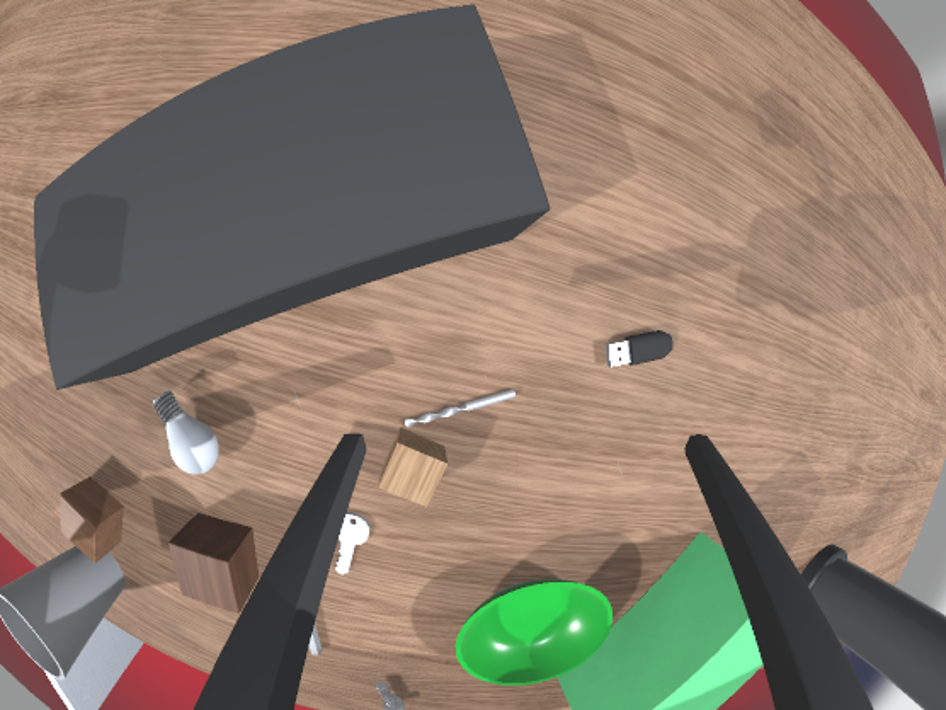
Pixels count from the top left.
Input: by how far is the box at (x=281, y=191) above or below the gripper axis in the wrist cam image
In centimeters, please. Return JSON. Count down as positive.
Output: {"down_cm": -6.3}
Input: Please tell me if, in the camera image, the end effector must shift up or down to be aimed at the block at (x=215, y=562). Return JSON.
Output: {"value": "down"}
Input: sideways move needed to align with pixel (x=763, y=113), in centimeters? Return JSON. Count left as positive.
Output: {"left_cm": -19.5}
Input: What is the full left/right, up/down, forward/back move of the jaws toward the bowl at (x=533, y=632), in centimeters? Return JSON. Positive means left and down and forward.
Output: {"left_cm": -1.4, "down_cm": 18.9, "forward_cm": 0.8}
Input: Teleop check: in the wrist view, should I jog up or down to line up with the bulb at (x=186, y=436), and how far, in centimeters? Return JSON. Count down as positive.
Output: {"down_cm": 3.6}
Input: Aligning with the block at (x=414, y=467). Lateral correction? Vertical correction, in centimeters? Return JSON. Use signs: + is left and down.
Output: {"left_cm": 4.6, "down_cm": 5.4}
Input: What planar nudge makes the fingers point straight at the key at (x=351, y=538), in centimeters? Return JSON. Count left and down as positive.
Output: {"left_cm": 8.6, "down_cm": 10.5}
